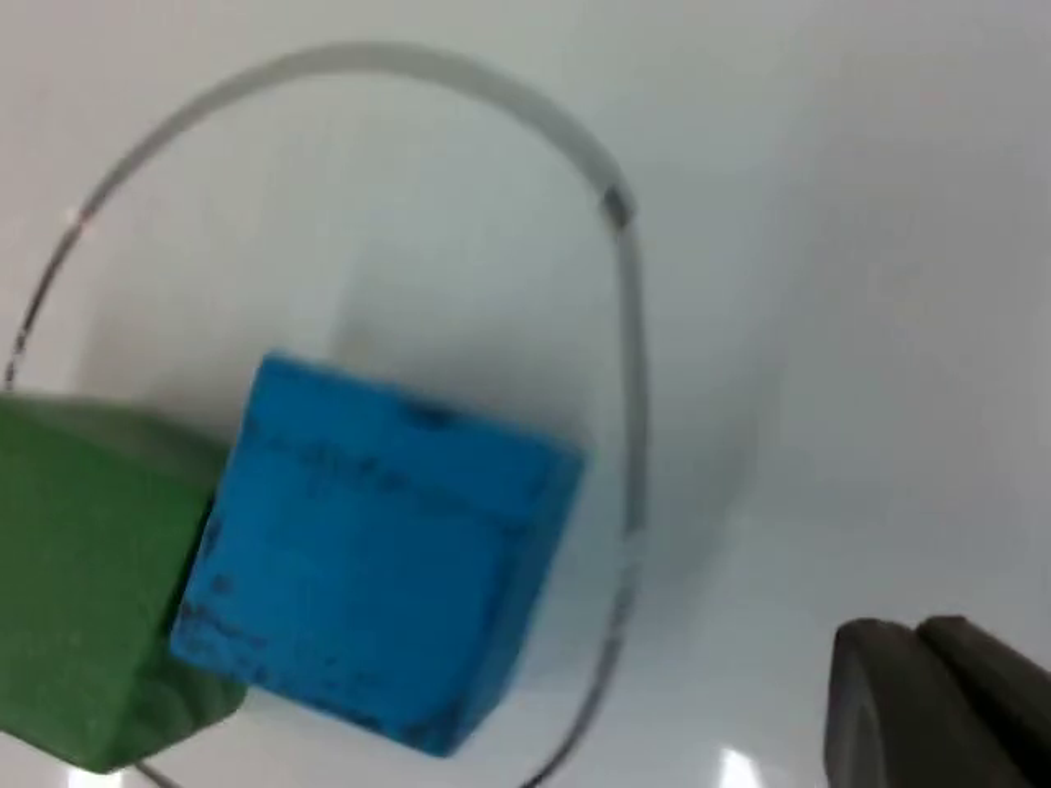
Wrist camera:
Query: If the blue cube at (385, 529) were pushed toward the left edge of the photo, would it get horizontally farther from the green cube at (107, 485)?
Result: No
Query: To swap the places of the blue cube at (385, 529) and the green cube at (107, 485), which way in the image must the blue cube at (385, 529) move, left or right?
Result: Left
